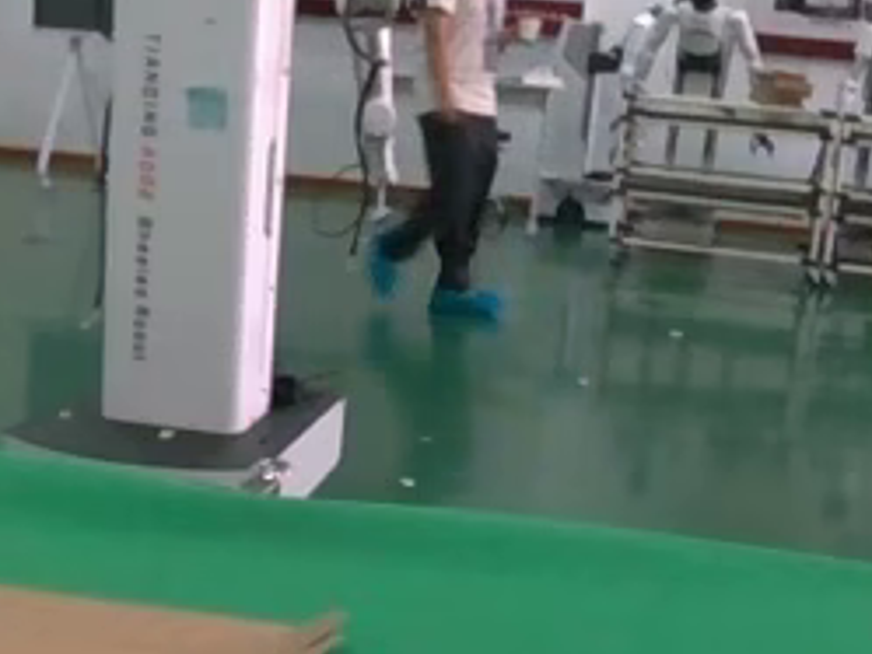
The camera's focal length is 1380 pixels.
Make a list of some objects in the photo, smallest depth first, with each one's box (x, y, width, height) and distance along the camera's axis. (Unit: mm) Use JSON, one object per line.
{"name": "brown cardboard box", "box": [749, 70, 63, 38], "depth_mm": 6226}
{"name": "metal workbench", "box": [609, 94, 224, 193], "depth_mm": 6237}

